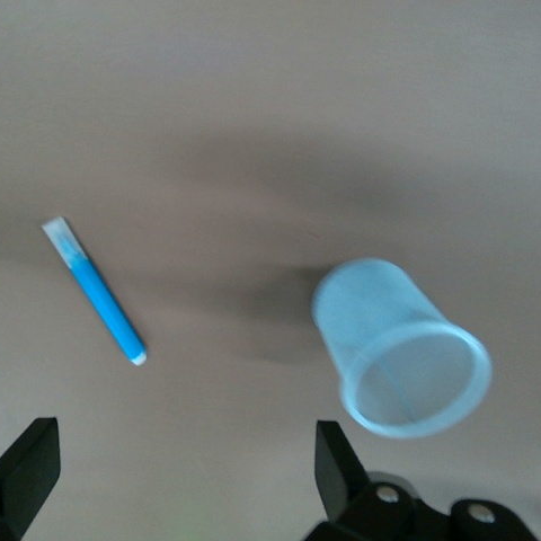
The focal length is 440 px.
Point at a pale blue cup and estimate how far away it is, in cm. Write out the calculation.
Location: (374, 303)
Opposite edges: (318, 288), (460, 420)
Size in pixels = sqrt((460 - 318)**2 + (420 - 288)**2) = 194 px
Physical size ~ 12.9 cm
Depth = focal length * physical size / size in pixels = 440 * 12.9 / 194 = 29.3 cm
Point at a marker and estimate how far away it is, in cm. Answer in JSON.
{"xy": [56, 228], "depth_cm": 30.0}
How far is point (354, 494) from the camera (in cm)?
11.2
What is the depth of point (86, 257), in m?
0.312
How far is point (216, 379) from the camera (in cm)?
37.1
